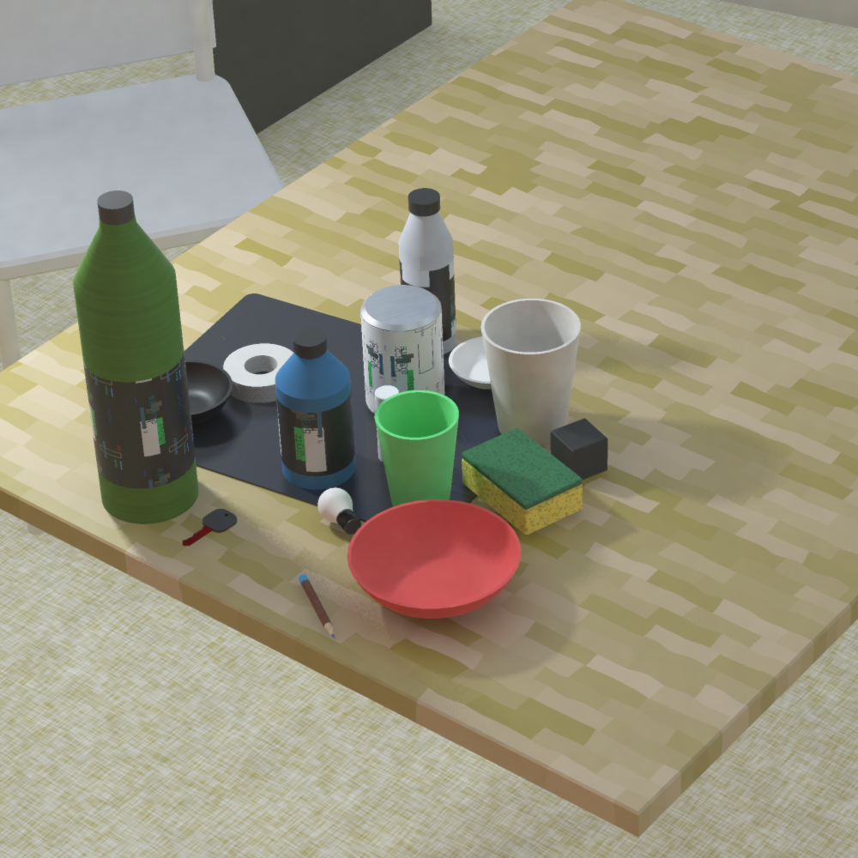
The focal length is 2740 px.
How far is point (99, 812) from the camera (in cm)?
344.5
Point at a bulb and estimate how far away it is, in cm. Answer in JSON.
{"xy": [339, 510], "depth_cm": 240.7}
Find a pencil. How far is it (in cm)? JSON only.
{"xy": [316, 603], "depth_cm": 233.4}
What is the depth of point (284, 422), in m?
2.442
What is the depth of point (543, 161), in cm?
292.6
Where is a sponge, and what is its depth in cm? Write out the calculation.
Position in the image: (522, 480)
Edges: (479, 444), (564, 516)
Size in pixels = √((564 − 479)² + (516 − 444)²) = 111 px
Actual size ≈ 10.5 cm
Distance from the camera = focal length × actual size / size in pixels = 2740 × 10.5 / 111 = 259.2 cm
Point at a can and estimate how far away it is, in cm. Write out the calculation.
Position in the image: (401, 341)
Edges: (399, 285), (405, 390)
Size in pixels = √((405 − 399)² + (390 − 285)²) = 105 px
Actual size ≈ 9.8 cm
Distance from the camera = focal length × actual size / size in pixels = 2740 × 9.8 / 105 = 255.7 cm
